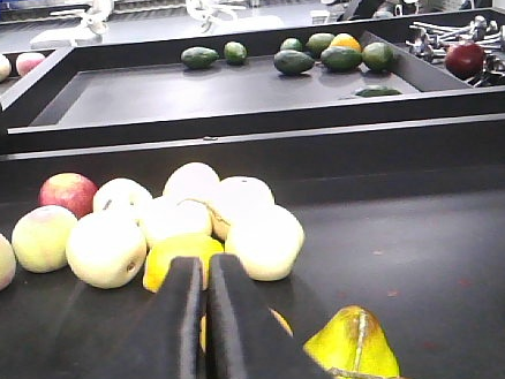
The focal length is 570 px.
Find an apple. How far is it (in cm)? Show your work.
Pixel: (106, 244)
Opposite edges: (77, 221), (133, 277)
Apparent size = sqrt((133 - 77)**2 + (277 - 221)**2) = 79 px
Actual size ~ 8.5 cm
Depth = focal length * actual size / apparent size = 570 * 8.5 / 79 = 61.3 cm
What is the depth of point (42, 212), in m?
0.681
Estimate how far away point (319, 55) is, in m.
1.492
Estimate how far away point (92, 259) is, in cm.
59.9
